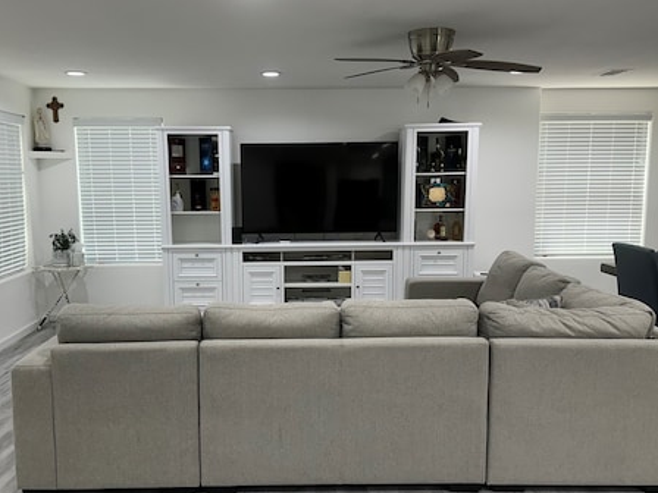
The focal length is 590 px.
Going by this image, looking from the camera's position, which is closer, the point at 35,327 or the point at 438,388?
the point at 438,388

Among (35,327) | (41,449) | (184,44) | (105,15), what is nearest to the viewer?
(41,449)

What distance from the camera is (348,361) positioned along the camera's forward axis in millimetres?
2634

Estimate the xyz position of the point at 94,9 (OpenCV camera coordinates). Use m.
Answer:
(-1.21, -1.23, 3.01)

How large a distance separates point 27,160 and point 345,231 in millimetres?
3230

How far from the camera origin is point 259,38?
12.3 feet

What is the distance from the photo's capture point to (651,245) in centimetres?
660

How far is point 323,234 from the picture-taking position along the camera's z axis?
20.2 feet

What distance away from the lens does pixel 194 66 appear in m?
4.66

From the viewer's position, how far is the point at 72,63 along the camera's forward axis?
4.44 m

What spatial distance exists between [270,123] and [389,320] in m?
3.84

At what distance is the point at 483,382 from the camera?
105 inches

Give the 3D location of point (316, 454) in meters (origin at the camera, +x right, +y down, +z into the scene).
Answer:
(-0.06, 0.95, 2.66)

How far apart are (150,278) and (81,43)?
290 cm

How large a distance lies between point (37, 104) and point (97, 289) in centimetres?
196

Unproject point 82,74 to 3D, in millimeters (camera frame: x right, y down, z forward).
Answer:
(-2086, -1461, 4909)

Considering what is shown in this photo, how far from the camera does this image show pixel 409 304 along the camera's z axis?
9.27ft

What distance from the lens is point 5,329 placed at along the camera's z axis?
5041mm

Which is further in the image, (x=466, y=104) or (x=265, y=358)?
(x=466, y=104)

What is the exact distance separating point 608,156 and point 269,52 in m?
4.13

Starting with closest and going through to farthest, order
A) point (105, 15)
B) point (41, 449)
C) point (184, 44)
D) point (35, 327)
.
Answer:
point (41, 449) < point (105, 15) < point (184, 44) < point (35, 327)

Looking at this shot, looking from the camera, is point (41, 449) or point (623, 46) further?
point (623, 46)

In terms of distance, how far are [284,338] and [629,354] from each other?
5.04 ft
